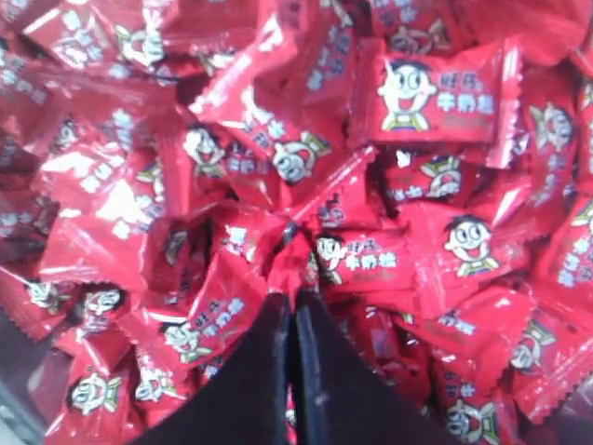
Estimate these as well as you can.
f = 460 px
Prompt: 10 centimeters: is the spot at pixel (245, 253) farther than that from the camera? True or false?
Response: true

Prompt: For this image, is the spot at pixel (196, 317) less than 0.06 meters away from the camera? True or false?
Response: false

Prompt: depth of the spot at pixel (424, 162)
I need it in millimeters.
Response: approximately 122 millimeters

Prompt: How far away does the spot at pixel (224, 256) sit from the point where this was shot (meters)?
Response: approximately 0.139 meters

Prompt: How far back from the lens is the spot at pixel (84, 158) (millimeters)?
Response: approximately 138 millimeters

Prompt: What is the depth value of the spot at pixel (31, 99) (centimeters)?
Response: approximately 13.7 centimeters

